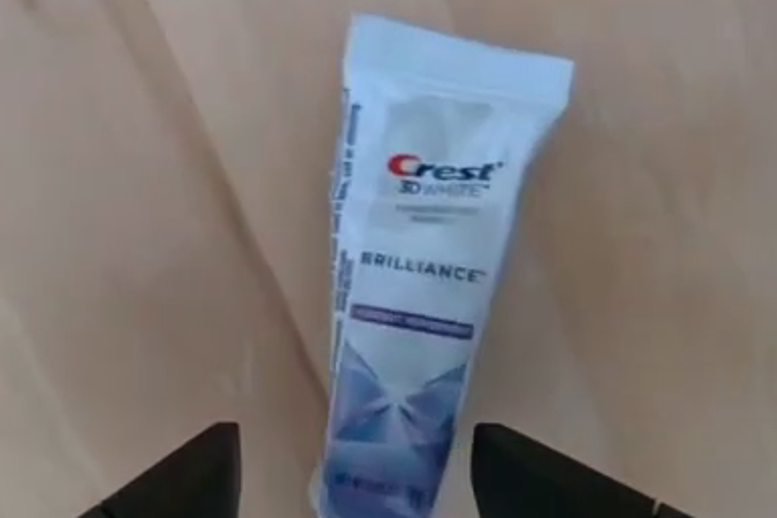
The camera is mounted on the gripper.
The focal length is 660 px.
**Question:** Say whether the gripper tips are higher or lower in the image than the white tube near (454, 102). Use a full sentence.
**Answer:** In the image, the gripper tips appear lower than the white tube near (454, 102).

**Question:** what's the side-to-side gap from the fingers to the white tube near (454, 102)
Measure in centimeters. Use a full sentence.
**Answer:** Centering the tool tip on the white tube near (454, 102) calls for a sideways translation of 1.4 cm right.

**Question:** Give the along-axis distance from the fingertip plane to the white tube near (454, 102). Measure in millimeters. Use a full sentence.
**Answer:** The white tube near (454, 102) lies ahead of the gripper tips, along the gripper axis, by 14 mm.

